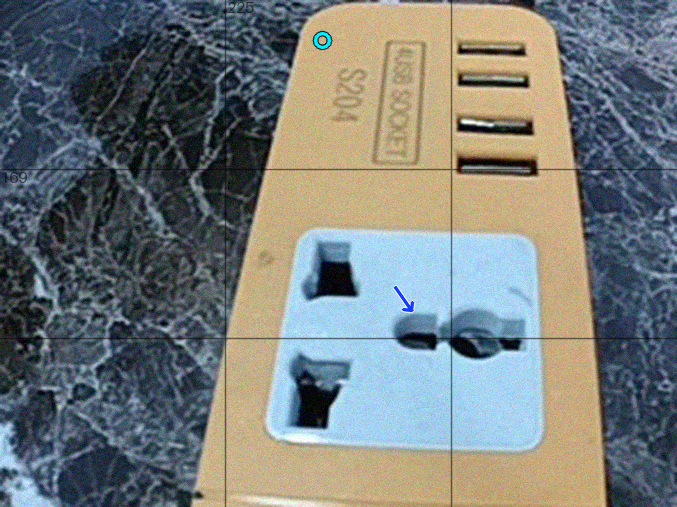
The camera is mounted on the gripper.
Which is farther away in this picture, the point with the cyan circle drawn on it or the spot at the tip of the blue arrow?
The point with the cyan circle drawn on it.

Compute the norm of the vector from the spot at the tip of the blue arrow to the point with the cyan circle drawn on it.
6.4 cm.

